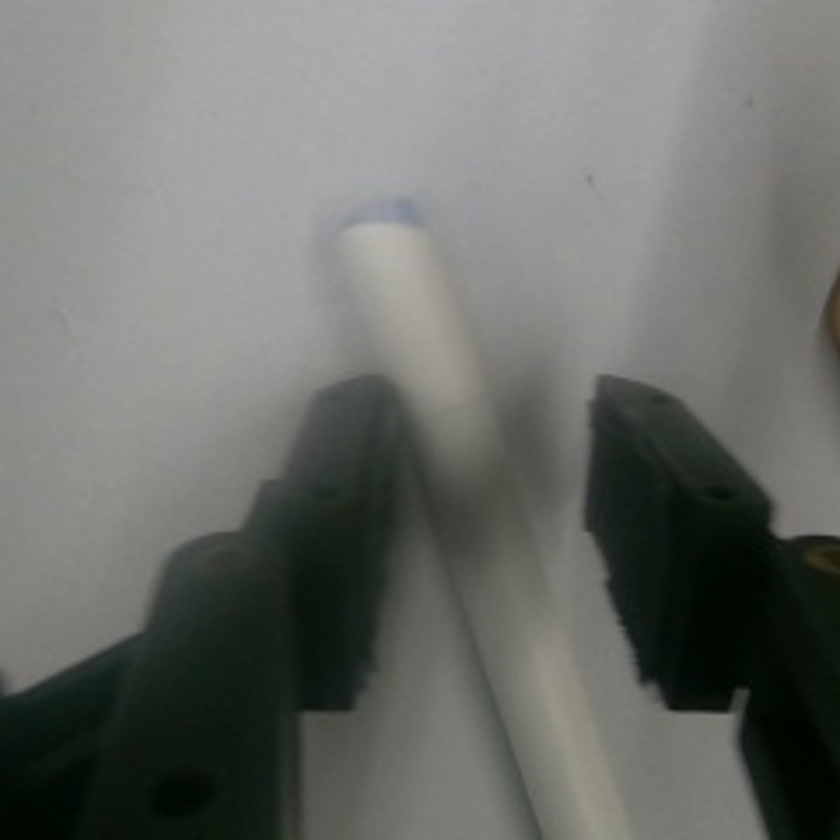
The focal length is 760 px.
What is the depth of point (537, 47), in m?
0.109
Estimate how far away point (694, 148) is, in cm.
11.4
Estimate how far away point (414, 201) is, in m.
0.108
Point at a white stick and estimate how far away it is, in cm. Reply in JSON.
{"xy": [400, 285], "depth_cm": 10.0}
